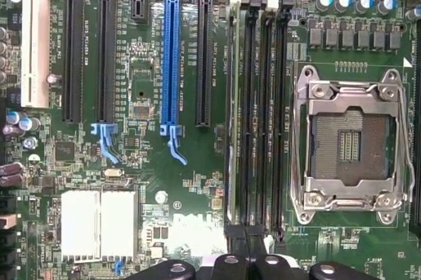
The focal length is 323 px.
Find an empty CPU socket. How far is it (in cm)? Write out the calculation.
Position in the image: (351, 145)
Opposite edges: (350, 209), (352, 81)
Size in pixels = √((352 − 350)² + (209 − 81)²) = 128 px
Actual size ≈ 8.3 cm
Distance from the camera = focal length × actual size ÷ size in pixels = 323 × 8.3 ÷ 128 = 20.9 cm
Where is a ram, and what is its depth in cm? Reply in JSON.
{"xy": [234, 114], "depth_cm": 20.5}
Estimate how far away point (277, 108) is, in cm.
20.7
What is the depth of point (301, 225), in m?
0.211
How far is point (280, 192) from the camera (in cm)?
20.8
